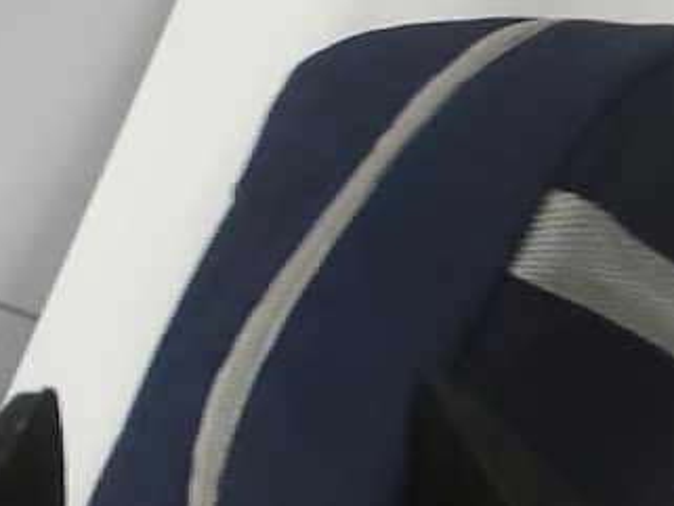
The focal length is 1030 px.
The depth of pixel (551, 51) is 26.3 centimetres.
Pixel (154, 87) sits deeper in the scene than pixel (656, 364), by 66.1 centimetres.
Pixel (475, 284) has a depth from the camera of 23.0 centimetres.
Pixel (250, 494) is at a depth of 25.0 centimetres.
